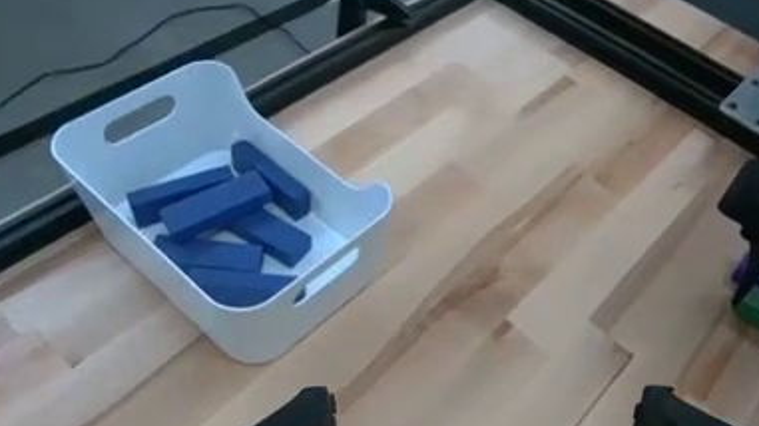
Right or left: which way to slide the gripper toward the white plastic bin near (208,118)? Should be left.
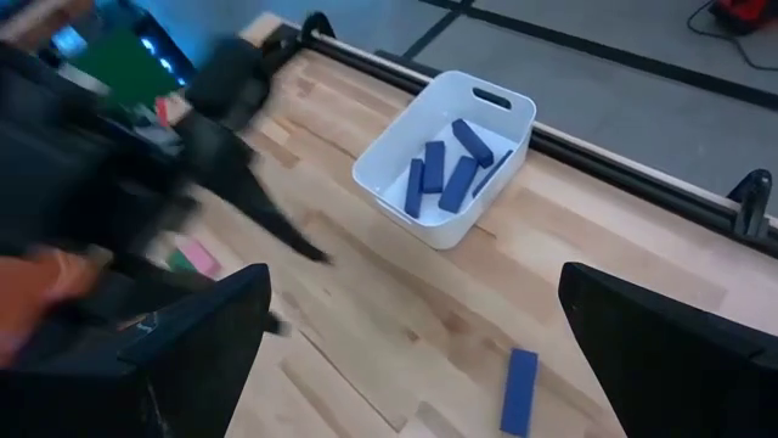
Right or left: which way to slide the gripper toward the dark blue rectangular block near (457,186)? Should be right.
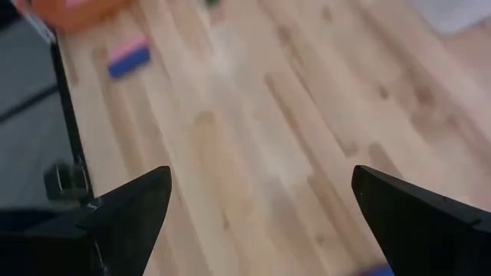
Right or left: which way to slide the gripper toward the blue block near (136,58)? Should be left.
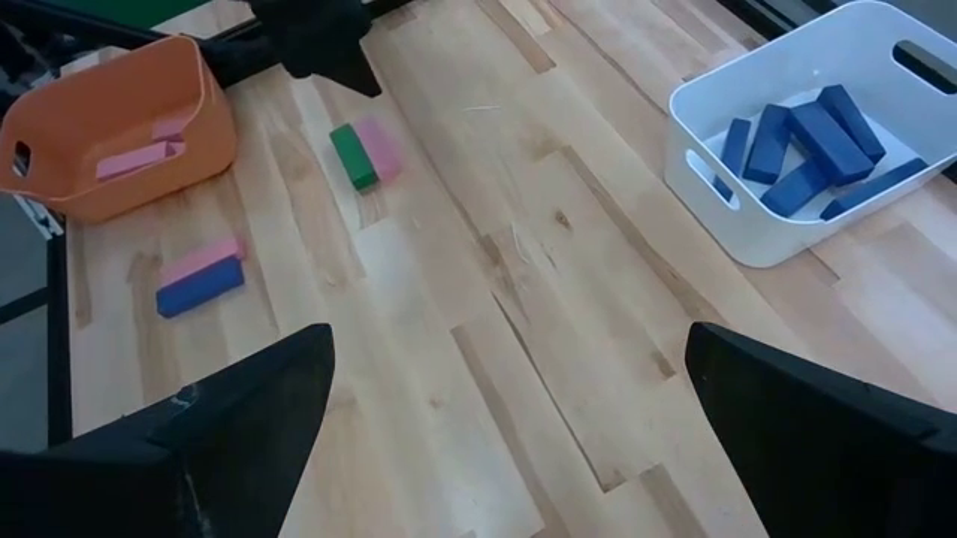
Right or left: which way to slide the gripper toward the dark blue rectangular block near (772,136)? Should be right.
